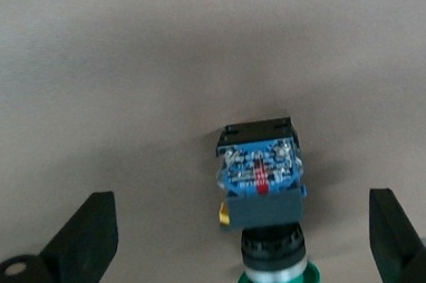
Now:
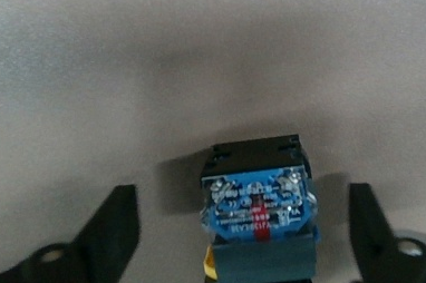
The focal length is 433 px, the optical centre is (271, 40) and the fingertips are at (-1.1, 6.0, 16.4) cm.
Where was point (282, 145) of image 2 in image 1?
[277, 124]
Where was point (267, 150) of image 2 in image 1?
[266, 128]
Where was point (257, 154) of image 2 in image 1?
[258, 130]
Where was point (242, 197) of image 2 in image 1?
[248, 161]
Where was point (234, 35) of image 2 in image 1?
[242, 41]
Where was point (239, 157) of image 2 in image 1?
[244, 133]
